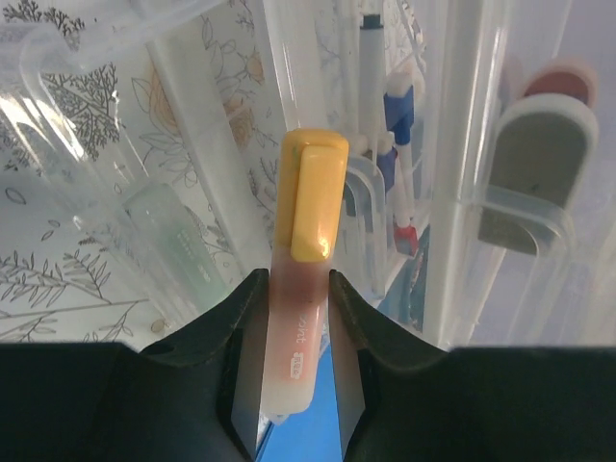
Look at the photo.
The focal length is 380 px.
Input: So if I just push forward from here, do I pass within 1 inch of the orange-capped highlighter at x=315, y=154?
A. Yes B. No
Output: B. No
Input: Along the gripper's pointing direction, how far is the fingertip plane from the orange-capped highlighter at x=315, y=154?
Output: 1.4 centimeters
